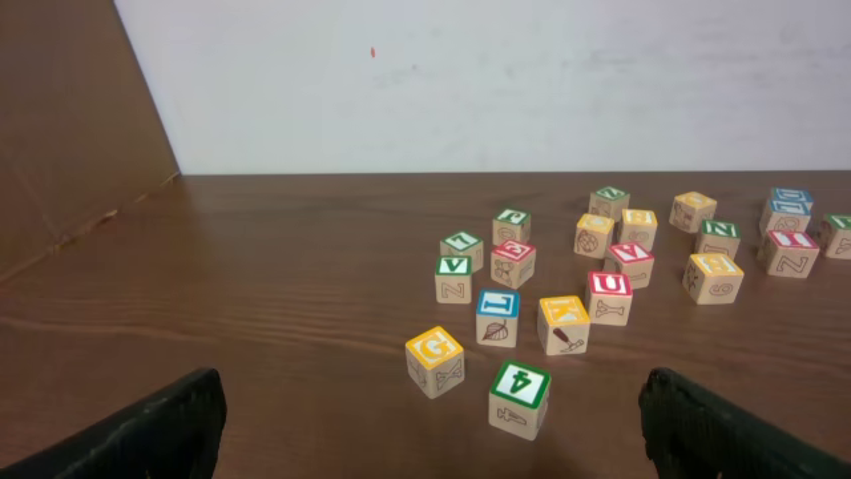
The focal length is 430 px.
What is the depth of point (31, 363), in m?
0.347
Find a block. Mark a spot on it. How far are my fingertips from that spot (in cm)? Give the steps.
Where the fingertips would meet: at (424, 393), depth: about 9.5 cm
Block: at (519, 403), depth: about 25.0 cm
Forward = object depth - fingertip depth = 25.0 - 9.5 = 15.5 cm
Right of the fingertips: about 5.3 cm
Down from the fingertips: about 6.1 cm
Distance = sqrt(forward^2 + right^2 + down^2) = sqrt(15.5^2 + 5.3^2 + 6.1^2) = 17.5 cm
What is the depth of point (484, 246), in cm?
44.9
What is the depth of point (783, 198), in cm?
42.8
